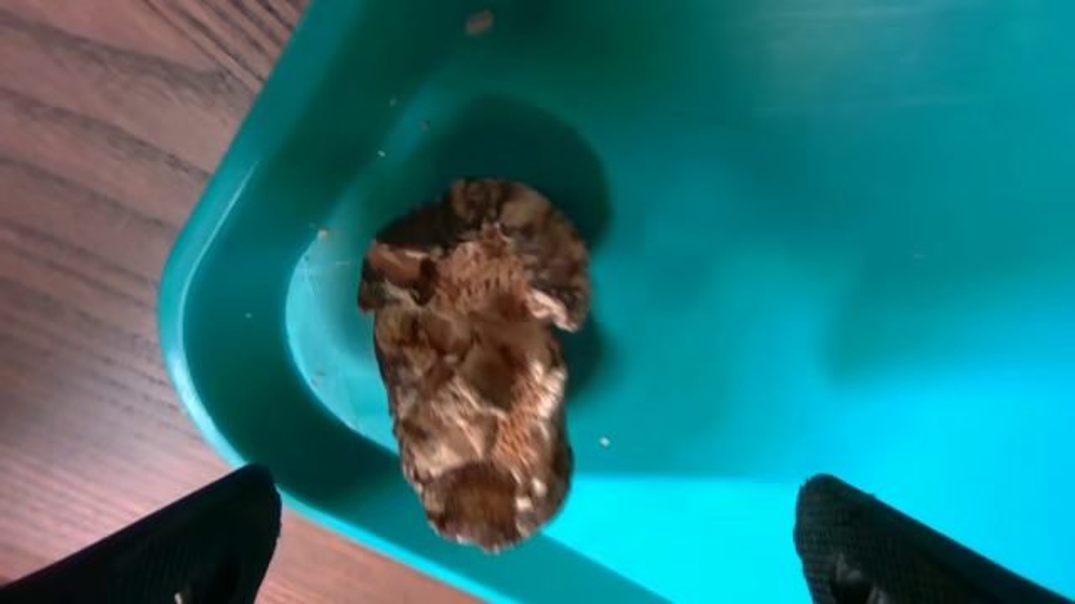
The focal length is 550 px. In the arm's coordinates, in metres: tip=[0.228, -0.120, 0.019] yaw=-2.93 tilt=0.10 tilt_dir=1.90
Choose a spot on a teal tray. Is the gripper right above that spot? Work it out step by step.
Teal tray: at (800, 156)
Going straight down, the gripper lands at: (534, 486)
Offset right in the picture ≈ 0.045 m
Offset up in the picture ≈ 0.052 m
Picture right, in the arm's axes = (cos(yaw), sin(yaw)) = (cos(-2.93), sin(-2.93)) = (-0.978, -0.210)
Picture up, in the arm's axes = (-sin(yaw), cos(yaw)) = (0.210, -0.978)
Move = offset right * picture right + offset up * picture up = 0.045 * (-0.978, -0.210) + 0.052 * (0.210, -0.978) = (-0.033, -0.060) m
New position = tip + move = (0.228, -0.120) + (-0.033, -0.060) = (0.195, -0.180) m
Length of the move = sqrt((-0.033)^2 + (-0.060)^2) = 0.068 m
Lined up (within 0.02 m)? 0.068 >= 0.02, so no
